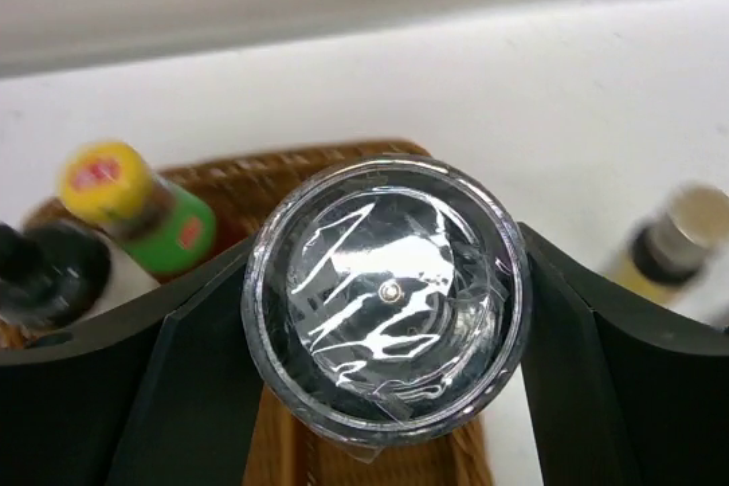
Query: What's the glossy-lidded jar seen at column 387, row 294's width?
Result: 0.062 m
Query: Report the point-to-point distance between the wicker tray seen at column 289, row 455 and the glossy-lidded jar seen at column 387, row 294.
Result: 0.207 m
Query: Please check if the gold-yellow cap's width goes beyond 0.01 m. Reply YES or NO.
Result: YES
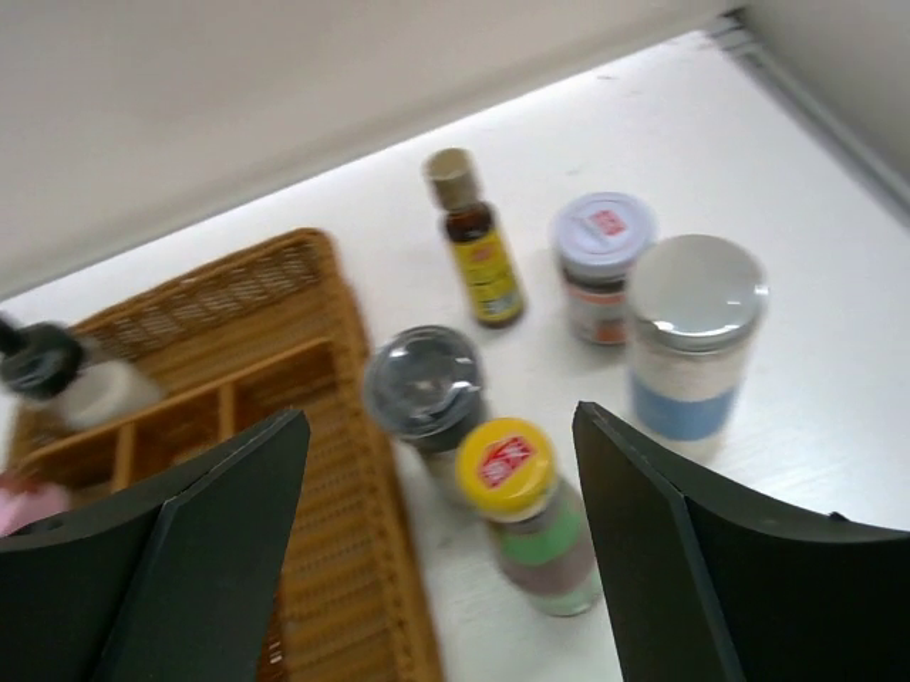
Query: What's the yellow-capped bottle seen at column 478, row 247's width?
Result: 0.031 m
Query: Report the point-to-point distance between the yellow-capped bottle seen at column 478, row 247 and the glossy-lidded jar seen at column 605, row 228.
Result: 0.081 m
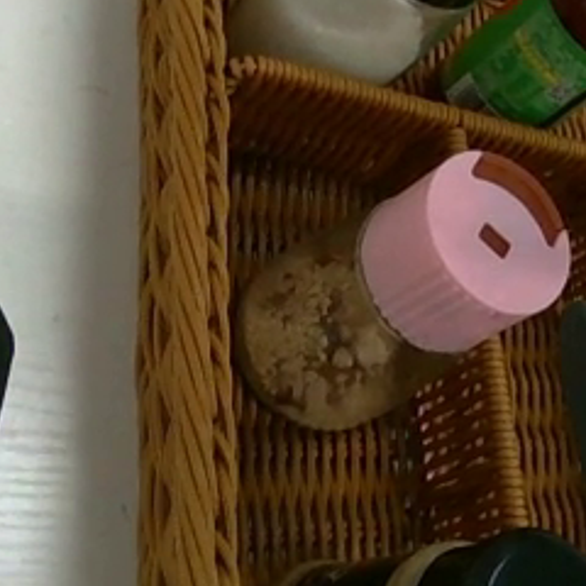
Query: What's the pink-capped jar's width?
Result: 0.048 m
